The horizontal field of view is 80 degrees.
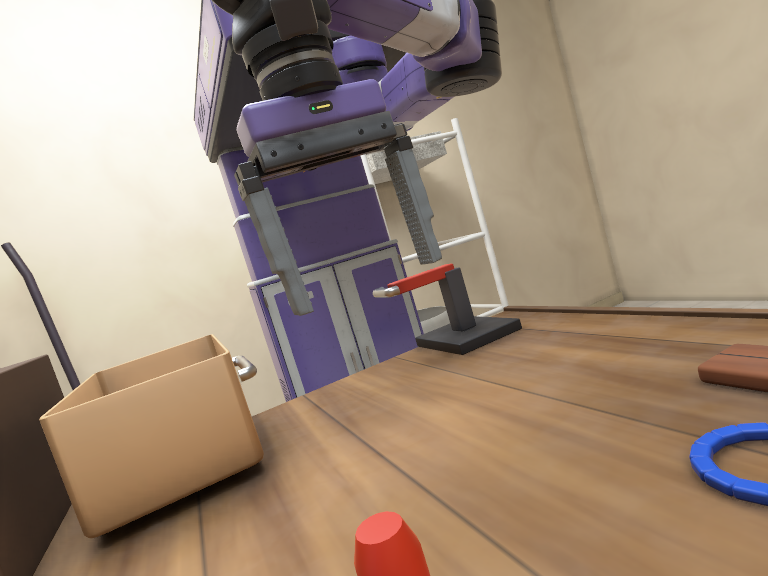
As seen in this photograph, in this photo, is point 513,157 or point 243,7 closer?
point 243,7

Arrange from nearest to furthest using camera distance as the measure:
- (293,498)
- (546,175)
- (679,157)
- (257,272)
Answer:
(293,498), (257,272), (679,157), (546,175)

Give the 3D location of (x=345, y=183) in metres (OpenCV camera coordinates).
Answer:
(-0.126, -0.343, 1.509)

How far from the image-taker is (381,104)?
362mm

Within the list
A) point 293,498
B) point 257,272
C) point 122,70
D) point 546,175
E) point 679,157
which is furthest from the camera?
point 546,175

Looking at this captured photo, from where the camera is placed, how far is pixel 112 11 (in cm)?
220.5

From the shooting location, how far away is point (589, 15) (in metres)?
3.08

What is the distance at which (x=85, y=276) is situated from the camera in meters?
2.13

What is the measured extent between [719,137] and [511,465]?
10.232 feet

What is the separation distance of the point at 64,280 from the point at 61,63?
99.9 centimetres

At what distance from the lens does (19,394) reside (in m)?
0.43

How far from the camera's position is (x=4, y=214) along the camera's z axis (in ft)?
6.62

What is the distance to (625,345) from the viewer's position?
0.45 meters

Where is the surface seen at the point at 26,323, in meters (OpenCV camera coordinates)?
(-1.583, 0.157, 2.038)

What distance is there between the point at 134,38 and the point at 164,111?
363 millimetres

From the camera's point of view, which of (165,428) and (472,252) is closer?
(165,428)

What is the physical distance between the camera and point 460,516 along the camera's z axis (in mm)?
265

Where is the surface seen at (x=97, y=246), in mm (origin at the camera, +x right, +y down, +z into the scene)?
(-1341, -194, 2154)

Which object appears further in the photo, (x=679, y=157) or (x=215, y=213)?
(x=679, y=157)

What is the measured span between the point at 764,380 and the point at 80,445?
0.47 m

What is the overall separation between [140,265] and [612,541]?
2395 mm

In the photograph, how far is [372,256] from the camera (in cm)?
152.1

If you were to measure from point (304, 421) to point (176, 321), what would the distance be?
201.1cm
